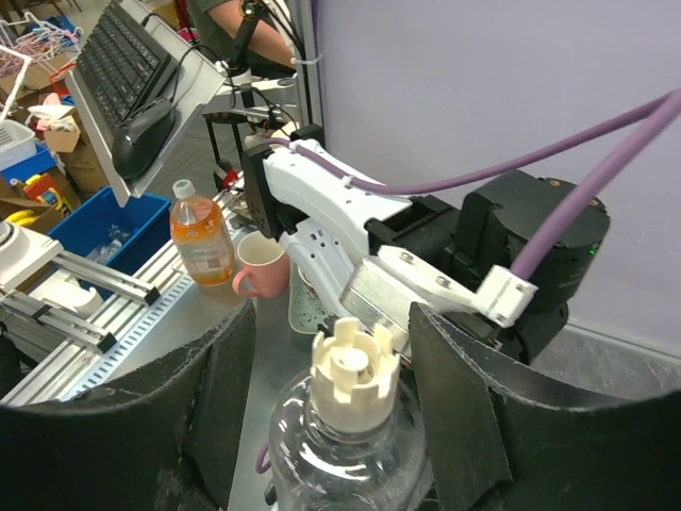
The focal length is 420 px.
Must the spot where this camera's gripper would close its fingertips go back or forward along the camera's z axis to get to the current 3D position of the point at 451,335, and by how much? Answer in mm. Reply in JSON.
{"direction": "back", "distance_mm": 39}

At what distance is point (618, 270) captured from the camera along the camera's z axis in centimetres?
62.8

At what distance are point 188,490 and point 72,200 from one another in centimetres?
258.7

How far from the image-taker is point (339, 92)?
25.23 inches

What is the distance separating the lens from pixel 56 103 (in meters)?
2.54

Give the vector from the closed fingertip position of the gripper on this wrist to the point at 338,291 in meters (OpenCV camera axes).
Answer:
(0.002, 0.019, 0.331)

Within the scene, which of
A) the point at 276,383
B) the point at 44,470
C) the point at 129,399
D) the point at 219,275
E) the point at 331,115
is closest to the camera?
the point at 44,470

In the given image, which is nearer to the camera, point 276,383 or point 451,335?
point 451,335

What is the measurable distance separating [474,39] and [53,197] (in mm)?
2258

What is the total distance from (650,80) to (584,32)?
0.09 metres

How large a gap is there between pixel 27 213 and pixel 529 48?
2217 millimetres

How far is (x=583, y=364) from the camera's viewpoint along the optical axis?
62.7cm

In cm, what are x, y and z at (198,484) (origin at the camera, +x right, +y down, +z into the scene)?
(-2.9, 4.8, 8.6)

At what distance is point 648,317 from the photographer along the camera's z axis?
0.66 meters

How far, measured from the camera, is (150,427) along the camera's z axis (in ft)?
0.21

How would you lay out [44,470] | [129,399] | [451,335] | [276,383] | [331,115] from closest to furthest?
[44,470]
[129,399]
[451,335]
[276,383]
[331,115]

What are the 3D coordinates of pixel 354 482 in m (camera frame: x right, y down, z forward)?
(0.006, 0.082, 0.150)

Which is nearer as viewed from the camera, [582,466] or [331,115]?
[582,466]

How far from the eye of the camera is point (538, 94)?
1.690ft

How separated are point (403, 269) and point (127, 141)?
1.381ft

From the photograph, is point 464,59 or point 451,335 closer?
point 451,335

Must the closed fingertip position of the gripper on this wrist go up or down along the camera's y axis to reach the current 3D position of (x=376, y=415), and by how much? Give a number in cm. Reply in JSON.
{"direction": "down", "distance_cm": 3.4}

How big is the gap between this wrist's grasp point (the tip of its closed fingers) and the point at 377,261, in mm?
39

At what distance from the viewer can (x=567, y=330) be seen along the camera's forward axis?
26.43 inches

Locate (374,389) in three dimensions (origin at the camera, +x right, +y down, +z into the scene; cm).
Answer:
(1.1, 4.3, 13.5)

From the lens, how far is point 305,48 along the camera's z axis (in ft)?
1.94

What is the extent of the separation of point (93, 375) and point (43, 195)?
182.8cm
